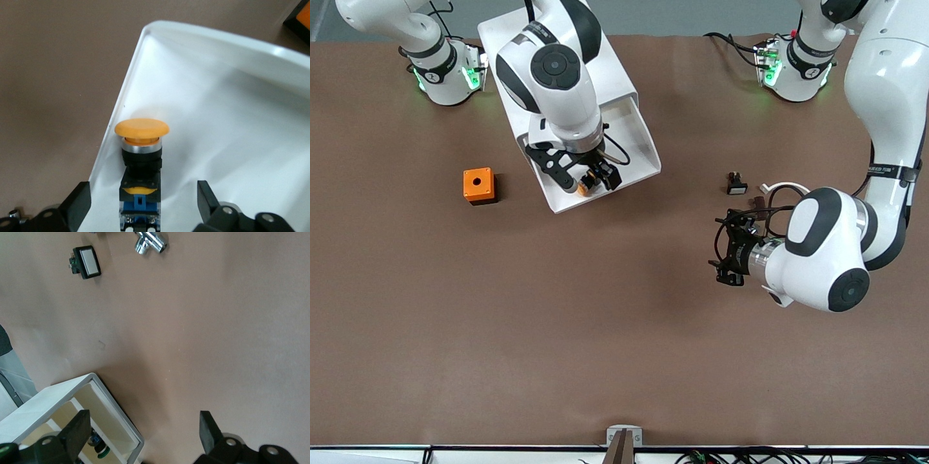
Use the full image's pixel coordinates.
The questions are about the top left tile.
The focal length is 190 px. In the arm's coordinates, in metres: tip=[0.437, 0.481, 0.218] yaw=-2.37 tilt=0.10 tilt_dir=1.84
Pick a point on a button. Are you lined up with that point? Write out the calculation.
Button: at (140, 160)
Spot straight below the gripper: (143, 185)
Gap right in the picture ≈ 0.000 m
Gap up in the picture ≈ 0.033 m
Picture right, in the arm's axes = (cos(yaw), sin(yaw)) = (cos(-2.37), sin(-2.37)) = (-0.717, -0.697)
Picture up, in the arm's axes = (-sin(yaw), cos(yaw)) = (0.697, -0.717)
Move = gap right · picture right + gap up · picture up = 0.000 · (-0.717, -0.697) + 0.033 · (0.697, -0.717) = (0.023, -0.024) m
New position = tip + move = (0.437, 0.481) + (0.023, -0.024) = (0.460, 0.457) m
Length of the move = √(0.023² + (-0.024)²) = 0.033 m
Lined up (within 0.02 m)? 0.033 ≥ 0.02, so no
